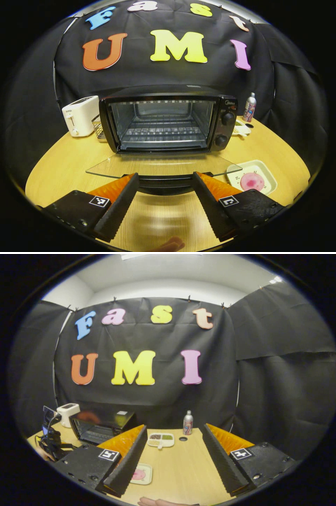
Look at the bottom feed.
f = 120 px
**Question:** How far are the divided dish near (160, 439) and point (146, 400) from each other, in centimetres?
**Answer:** That's roughly 36.7 centimetres.

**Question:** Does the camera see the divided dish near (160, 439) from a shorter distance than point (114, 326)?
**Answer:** yes

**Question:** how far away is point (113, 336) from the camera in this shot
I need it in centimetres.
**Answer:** Its depth is about 84.2 centimetres.

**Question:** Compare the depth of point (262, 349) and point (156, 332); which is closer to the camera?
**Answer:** Should be point (262, 349).

